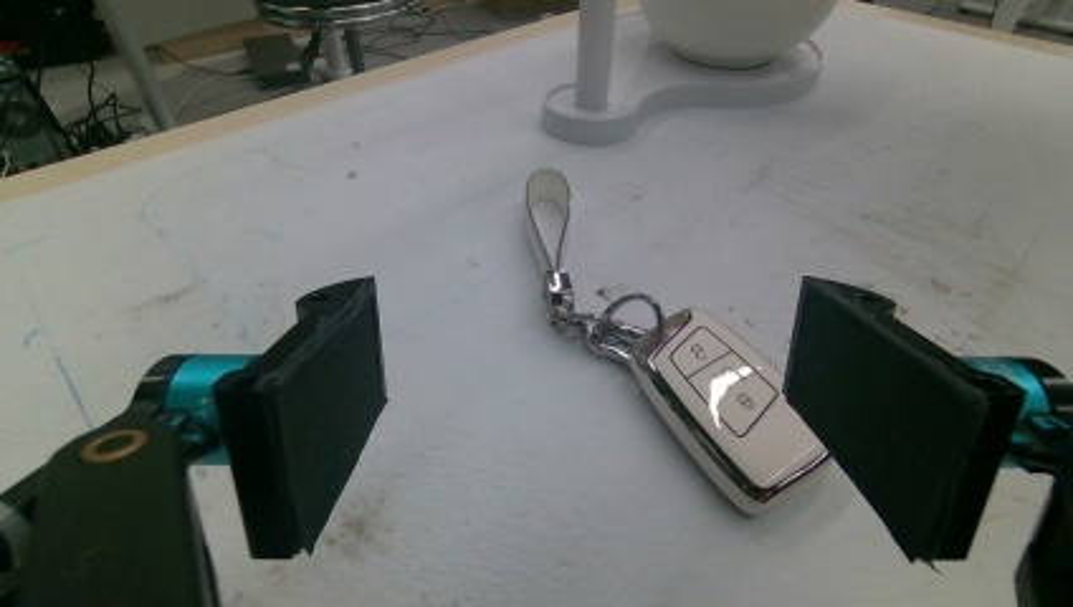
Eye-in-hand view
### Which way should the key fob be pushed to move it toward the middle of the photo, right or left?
left

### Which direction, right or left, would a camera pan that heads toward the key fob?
right

